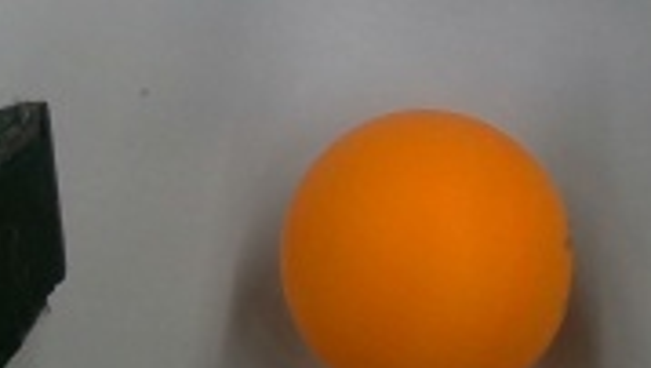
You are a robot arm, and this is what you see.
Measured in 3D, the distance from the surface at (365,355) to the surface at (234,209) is 2 inches.
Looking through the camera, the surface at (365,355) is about 4 inches away.
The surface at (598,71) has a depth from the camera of 6 inches.
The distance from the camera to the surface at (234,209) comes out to 5 inches.
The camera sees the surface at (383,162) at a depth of 4 inches.
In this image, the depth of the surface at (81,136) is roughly 6 inches.
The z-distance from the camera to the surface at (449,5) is 6 inches.
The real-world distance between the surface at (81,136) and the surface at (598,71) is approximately 4 inches.
